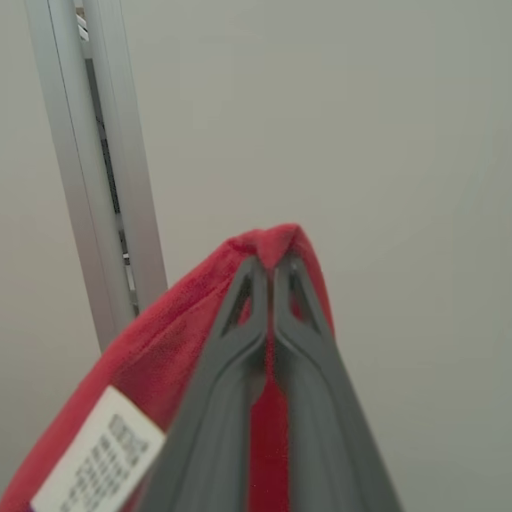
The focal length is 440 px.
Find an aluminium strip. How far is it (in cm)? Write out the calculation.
Location: (86, 141)
Opposite edges: (47, 112), (136, 96)
Span in pixels = √((136 - 47)² + (112 - 96)²) = 90 px
Real span ≈ 7.4 cm
Distance = focal length · real span / span in pixels = 440 · 7.4 / 90 = 36.2 cm
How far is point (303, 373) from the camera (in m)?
0.07
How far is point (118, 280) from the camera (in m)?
0.41
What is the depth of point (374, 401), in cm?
44.1
